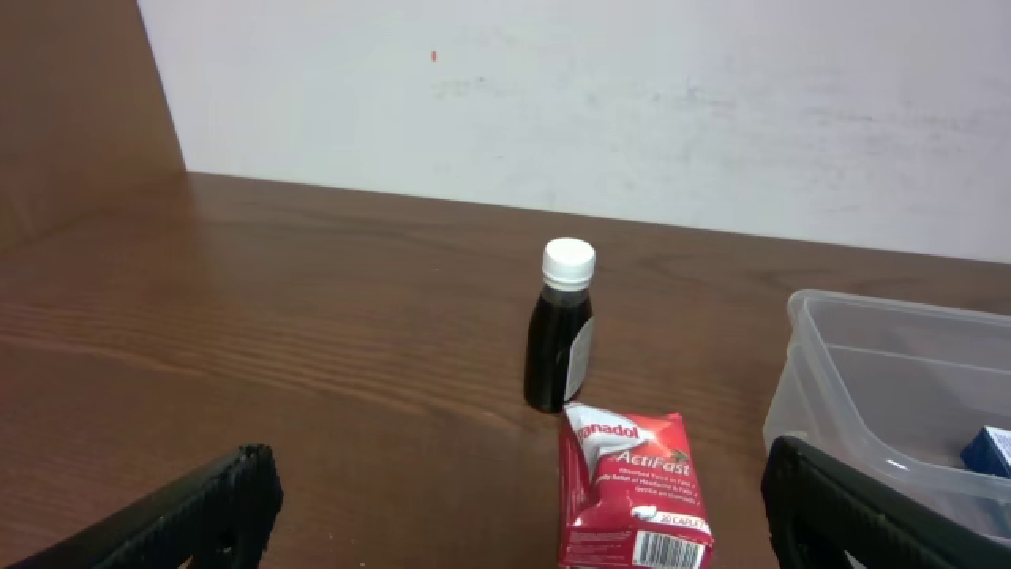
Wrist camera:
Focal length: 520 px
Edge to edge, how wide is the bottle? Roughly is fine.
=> approximately 4 centimeters
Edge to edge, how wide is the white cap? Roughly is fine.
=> approximately 3 centimeters
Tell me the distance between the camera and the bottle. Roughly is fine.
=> approximately 31 centimeters
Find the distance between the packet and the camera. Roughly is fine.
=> approximately 24 centimeters
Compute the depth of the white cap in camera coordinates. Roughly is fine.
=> approximately 29 centimeters
